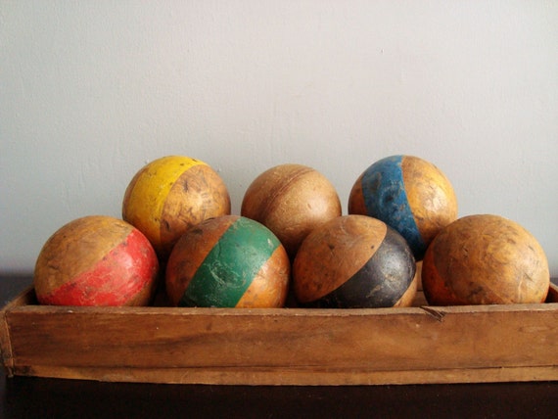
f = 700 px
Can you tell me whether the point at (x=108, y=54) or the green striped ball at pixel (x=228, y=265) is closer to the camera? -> the green striped ball at pixel (x=228, y=265)
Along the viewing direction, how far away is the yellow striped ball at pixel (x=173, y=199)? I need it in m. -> 0.539m
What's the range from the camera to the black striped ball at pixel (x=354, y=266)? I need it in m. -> 0.475m
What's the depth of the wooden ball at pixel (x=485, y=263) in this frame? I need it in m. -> 0.477m
